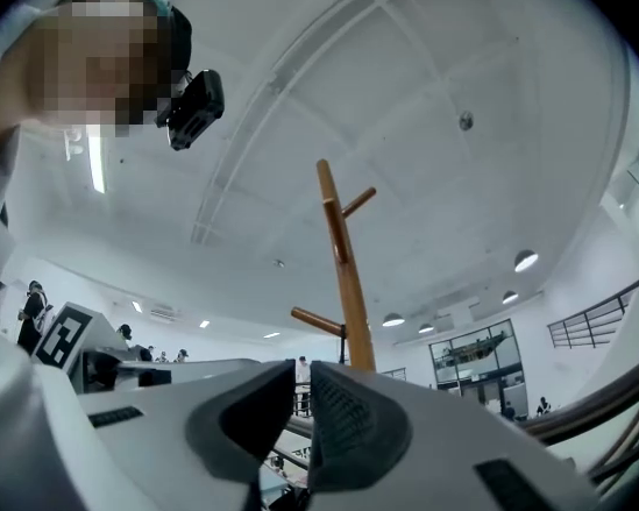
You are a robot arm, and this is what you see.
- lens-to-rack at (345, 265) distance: 0.9 feet
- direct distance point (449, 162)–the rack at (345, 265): 10.3 feet
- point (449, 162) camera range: 7.4 feet
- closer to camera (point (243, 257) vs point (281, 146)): point (281, 146)
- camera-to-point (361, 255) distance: 12.6 feet
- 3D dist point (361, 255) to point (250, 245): 7.7 feet
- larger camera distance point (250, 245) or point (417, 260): point (417, 260)
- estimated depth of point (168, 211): 7.8 feet
